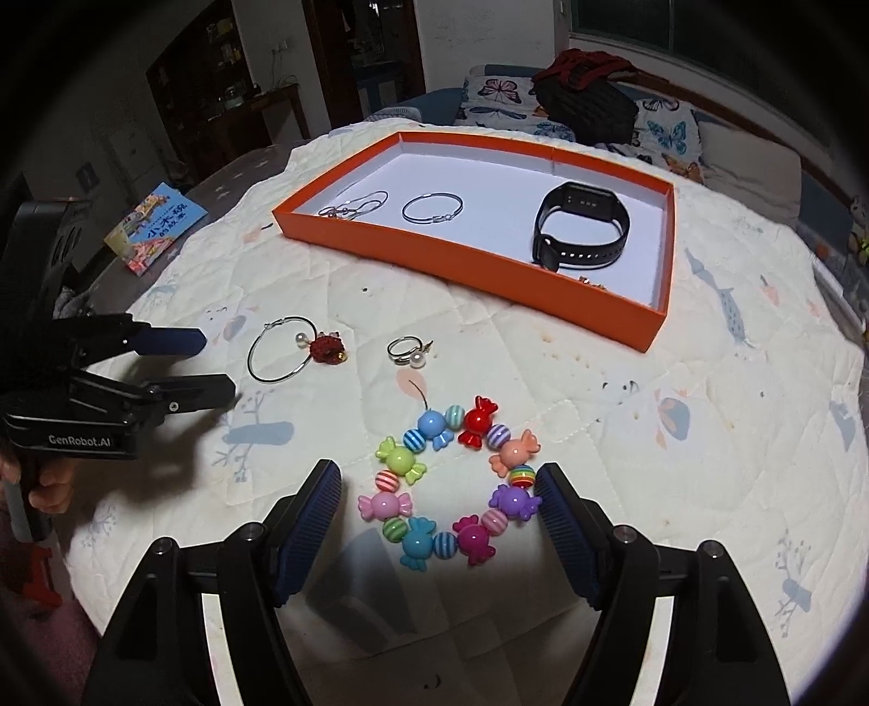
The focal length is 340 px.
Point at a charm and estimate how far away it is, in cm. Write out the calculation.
Position in the image: (514, 452)
Edge pixels: (492, 469), (536, 438)
Span in pixels = √((536 − 492)² + (469 − 438)²) = 54 px
Actual span ≈ 2.1 cm
Distance = focal length × actual span / span in pixels = 340 × 2.1 / 54 = 13.2 cm
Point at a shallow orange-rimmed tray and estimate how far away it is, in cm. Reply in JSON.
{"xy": [629, 320], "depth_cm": 13.6}
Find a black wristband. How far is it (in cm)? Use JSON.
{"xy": [580, 199], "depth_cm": 20.3}
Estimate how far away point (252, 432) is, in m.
0.151
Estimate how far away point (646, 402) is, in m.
0.133
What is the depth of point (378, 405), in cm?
15.3
